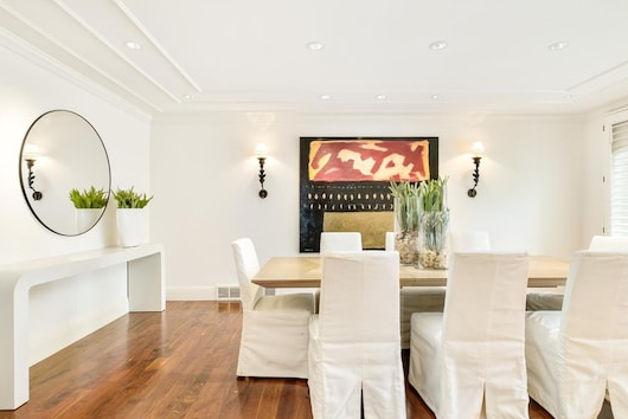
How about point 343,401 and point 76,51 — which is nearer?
point 343,401

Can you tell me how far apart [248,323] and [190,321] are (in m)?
1.54

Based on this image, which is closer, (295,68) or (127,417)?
(127,417)

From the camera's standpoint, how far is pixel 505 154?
4.71m

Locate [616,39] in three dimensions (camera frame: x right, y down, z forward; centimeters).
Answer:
(223, -126, 264)

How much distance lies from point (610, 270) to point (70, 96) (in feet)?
13.5

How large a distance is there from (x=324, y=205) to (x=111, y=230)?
242 centimetres

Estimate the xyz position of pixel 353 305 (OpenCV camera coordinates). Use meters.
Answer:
(0.21, 0.51, 1.90)

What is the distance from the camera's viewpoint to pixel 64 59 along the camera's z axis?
2.89m

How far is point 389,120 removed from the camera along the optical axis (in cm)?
467

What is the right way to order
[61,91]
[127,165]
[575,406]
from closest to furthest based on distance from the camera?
[575,406]
[61,91]
[127,165]

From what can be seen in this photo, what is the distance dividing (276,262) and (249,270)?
337 millimetres

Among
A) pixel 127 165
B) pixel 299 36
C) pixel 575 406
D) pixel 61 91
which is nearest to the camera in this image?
pixel 575 406

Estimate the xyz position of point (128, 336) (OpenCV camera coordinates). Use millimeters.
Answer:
(-1724, 1183, 3375)

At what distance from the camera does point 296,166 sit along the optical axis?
465 cm

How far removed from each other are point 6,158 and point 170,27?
1.45 m

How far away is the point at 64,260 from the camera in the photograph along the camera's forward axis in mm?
2710

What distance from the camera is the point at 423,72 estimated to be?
3285 millimetres

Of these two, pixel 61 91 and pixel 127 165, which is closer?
pixel 61 91

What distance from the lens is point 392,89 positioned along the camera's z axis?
147 inches

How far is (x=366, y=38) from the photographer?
8.57 feet

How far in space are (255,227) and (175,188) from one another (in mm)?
1139

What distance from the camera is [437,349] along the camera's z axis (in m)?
2.04
